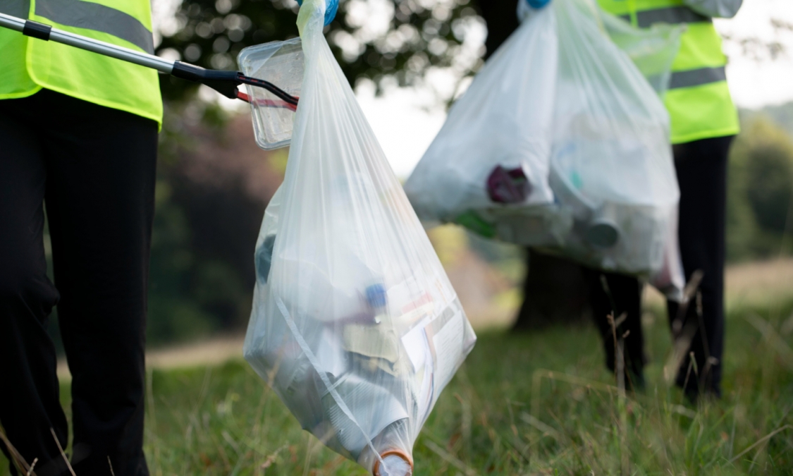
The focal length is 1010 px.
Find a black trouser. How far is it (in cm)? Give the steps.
Position in the image: (695, 257)
Edge pixels: (640, 374), (714, 138)
Apparent size = sqrt((714 - 640)^2 + (374 - 138)^2) = 247 px
True size ≈ 68.0 cm
Depth = focal length * true size / apparent size = 1010 * 68.0 / 247 = 278.1 cm
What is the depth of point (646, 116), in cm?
264.1
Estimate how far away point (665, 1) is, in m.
2.79
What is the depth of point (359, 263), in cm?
196.8
